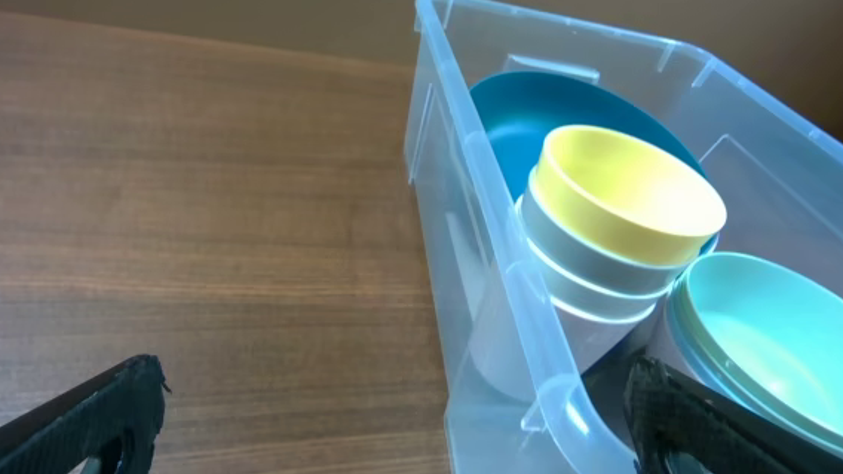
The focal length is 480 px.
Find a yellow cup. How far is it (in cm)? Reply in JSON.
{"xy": [625, 195], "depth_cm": 22.6}
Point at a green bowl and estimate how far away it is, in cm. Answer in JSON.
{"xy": [773, 329], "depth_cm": 29.1}
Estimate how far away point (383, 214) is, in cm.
37.5
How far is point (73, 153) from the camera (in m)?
0.357
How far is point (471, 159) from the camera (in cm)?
21.8
